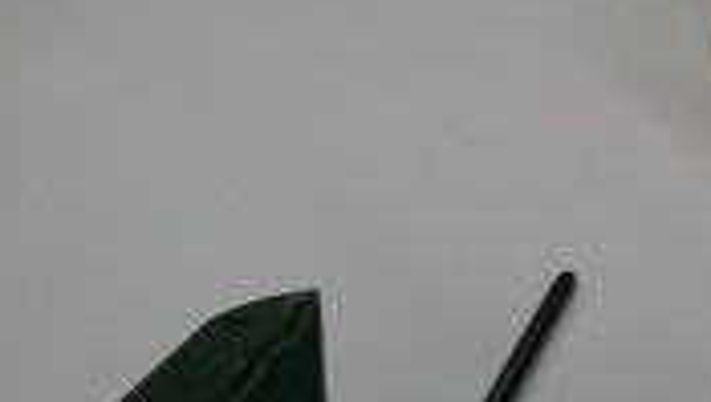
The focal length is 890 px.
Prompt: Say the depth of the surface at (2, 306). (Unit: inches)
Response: The camera sees the surface at (2, 306) at a depth of 10 inches.

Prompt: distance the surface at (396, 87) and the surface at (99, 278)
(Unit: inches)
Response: The 3D distance between the surface at (396, 87) and the surface at (99, 278) comes to 4 inches.

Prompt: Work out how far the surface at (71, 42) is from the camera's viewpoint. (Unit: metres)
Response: The depth of the surface at (71, 42) is 0.33 metres.

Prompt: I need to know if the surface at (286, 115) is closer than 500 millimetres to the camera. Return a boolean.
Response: true

